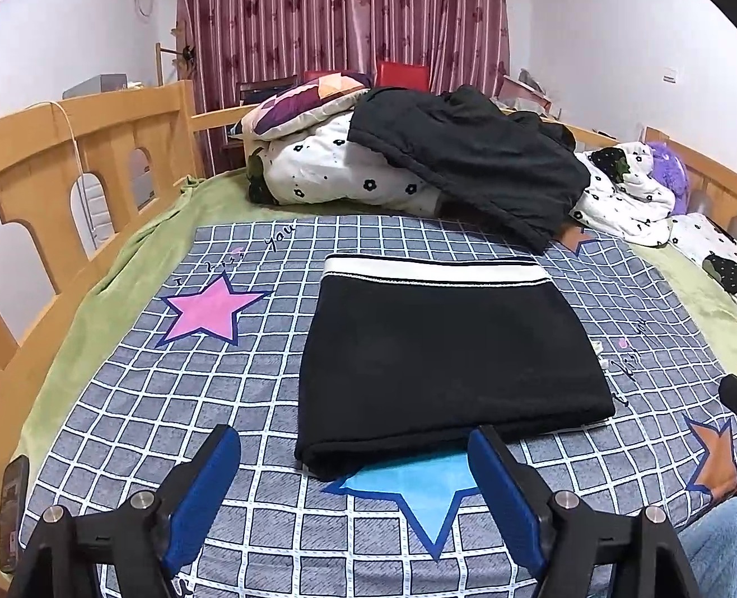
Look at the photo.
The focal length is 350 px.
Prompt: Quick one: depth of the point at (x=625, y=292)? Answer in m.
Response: around 0.542 m

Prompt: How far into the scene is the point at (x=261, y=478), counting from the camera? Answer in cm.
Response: around 25.6 cm

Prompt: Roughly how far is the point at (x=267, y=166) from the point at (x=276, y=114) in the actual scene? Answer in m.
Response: around 0.133 m

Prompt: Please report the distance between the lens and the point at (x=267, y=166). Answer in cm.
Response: around 76.2 cm

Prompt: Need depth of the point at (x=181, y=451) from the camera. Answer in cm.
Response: around 27.4 cm

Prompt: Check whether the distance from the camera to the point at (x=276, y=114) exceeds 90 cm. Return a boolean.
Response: false

